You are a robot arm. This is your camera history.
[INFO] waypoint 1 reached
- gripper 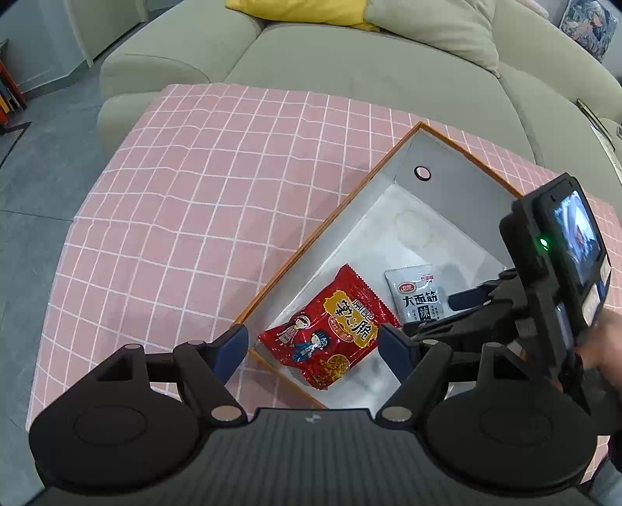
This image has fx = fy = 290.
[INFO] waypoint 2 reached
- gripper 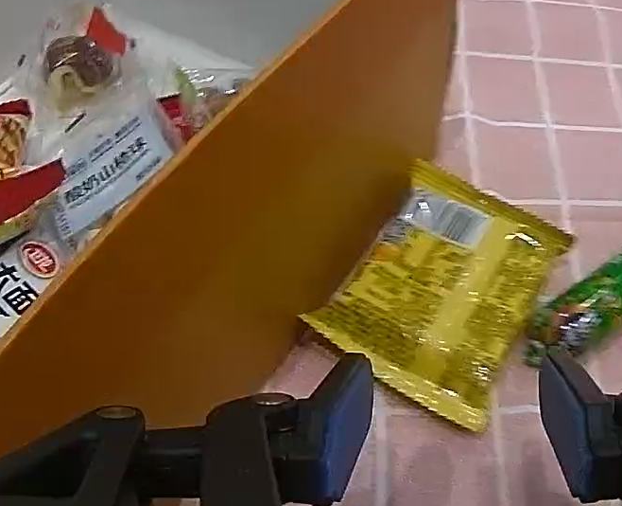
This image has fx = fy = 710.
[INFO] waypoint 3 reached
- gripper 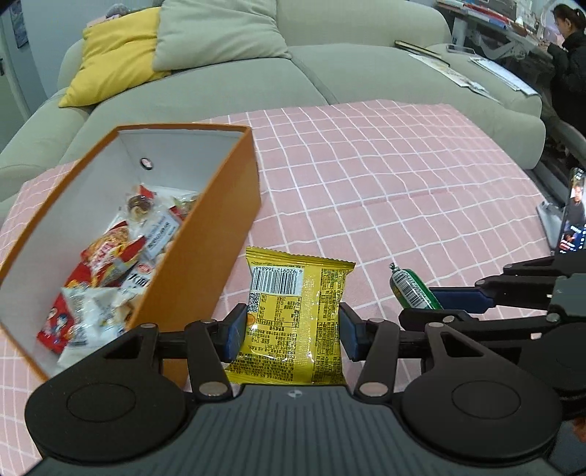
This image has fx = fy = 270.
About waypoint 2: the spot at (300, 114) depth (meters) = 0.171
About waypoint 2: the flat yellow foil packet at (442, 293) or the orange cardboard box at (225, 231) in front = orange cardboard box
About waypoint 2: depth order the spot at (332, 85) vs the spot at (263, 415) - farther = spot at (332, 85)
